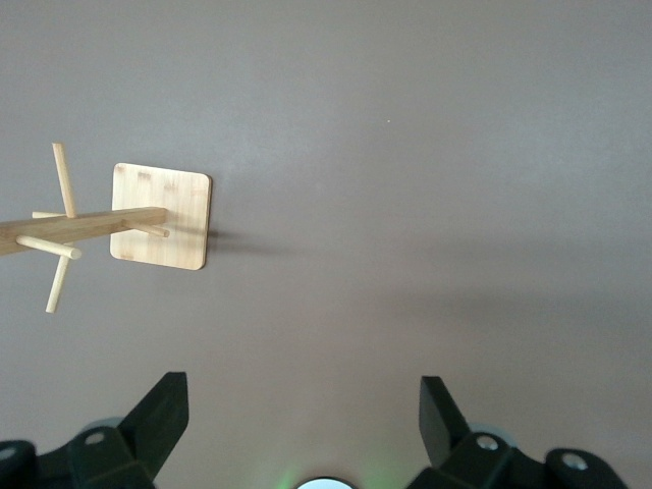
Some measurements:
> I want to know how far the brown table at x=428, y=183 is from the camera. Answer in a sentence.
From the lens, the brown table at x=428, y=183 is about 62.9 centimetres away.
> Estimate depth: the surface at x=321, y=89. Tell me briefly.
The surface at x=321, y=89 is at a depth of 61.5 centimetres.
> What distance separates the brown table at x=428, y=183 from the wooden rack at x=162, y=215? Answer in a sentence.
The real-world distance between the brown table at x=428, y=183 and the wooden rack at x=162, y=215 is approximately 42.9 centimetres.
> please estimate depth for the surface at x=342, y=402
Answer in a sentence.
The distance between the lens and the surface at x=342, y=402 is 69.2 centimetres.
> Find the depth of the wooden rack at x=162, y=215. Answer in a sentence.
The distance from the camera to the wooden rack at x=162, y=215 is 63.4 centimetres.
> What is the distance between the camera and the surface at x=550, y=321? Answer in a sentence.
Relative to the camera, the surface at x=550, y=321 sits at a depth of 65.1 centimetres.
